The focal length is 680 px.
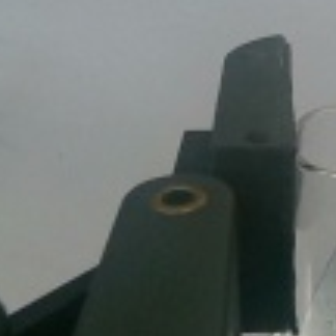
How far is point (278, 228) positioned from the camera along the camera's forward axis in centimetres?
7.8

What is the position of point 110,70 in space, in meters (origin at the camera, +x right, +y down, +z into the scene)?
(-0.028, -0.050, 0.350)

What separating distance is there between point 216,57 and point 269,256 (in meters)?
0.28

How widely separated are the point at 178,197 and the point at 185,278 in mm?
15

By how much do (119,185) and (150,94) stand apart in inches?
2.39

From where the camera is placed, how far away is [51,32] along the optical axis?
384 millimetres

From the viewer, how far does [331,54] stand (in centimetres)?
33.5

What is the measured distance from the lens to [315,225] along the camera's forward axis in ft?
0.28

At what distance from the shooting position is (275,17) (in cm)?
36.8

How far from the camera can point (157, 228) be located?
0.228 ft

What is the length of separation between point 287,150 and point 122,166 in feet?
0.74

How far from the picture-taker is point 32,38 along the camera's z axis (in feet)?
1.26

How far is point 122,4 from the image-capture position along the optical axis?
39.8cm

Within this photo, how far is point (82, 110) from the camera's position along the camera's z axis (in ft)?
1.08

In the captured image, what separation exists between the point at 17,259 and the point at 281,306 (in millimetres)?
199

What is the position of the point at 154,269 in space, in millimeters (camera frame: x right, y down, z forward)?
(-1, 9, 64)

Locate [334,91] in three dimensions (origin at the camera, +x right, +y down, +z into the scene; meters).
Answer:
(0.079, -0.036, 0.312)
